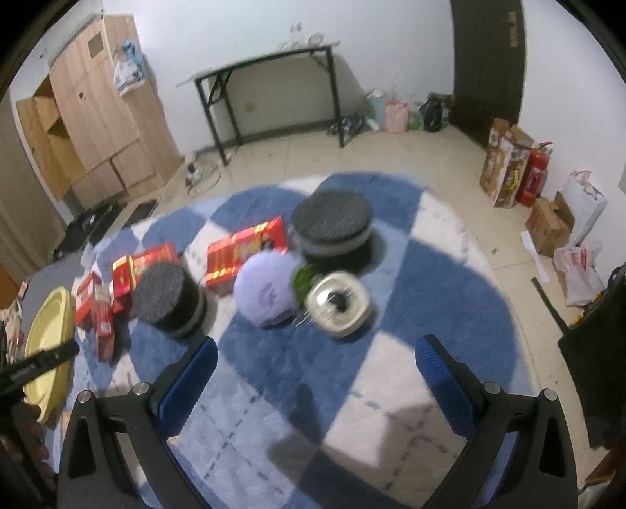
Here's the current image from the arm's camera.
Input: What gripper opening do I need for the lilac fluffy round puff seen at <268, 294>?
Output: ~4.8 cm.
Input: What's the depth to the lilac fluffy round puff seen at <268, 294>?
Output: ~18.9 cm.
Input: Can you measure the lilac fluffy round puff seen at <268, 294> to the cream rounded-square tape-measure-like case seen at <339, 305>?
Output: ~5.6 cm.
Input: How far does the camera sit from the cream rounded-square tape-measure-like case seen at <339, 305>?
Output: ~17.5 cm.
